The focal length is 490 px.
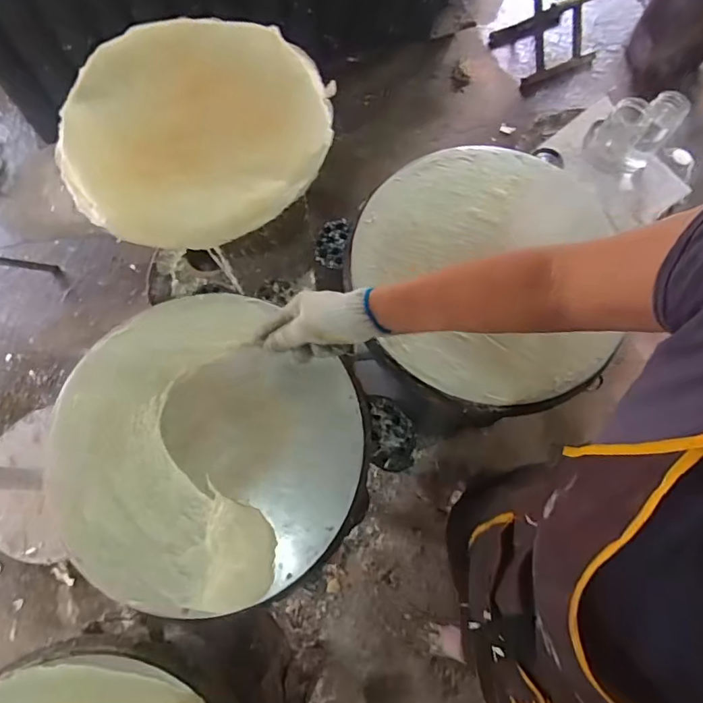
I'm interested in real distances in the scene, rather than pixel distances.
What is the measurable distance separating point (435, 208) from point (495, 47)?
1578 millimetres

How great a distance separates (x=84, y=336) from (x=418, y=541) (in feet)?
3.997

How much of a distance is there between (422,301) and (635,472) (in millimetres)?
255

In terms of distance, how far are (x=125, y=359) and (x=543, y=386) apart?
55.0 cm

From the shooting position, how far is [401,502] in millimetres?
1374

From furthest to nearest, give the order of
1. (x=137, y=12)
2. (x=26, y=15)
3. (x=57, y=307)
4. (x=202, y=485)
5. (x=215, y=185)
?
(x=57, y=307), (x=137, y=12), (x=26, y=15), (x=215, y=185), (x=202, y=485)

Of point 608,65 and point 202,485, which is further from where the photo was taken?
point 608,65

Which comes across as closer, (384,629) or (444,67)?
(384,629)

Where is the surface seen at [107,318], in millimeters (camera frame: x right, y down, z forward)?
(-787, -108, 1577)

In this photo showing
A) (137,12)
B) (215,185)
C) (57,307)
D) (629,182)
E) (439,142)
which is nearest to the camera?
(215,185)

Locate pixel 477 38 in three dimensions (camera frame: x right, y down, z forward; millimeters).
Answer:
(471, -1174, 1831)

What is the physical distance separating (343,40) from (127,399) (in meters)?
1.463

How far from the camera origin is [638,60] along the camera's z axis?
1939 mm

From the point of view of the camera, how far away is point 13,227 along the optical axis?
165.5 cm

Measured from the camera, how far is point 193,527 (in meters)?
0.582

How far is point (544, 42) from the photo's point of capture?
1.874m

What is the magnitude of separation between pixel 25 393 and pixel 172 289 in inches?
28.76

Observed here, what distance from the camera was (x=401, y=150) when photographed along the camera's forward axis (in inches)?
68.62

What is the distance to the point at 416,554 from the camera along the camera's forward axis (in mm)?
1327

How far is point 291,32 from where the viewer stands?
1.532m

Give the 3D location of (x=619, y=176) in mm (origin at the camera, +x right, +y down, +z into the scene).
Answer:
(602, -393, 1097)

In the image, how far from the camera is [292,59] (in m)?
0.729

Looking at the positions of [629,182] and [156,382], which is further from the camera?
[629,182]
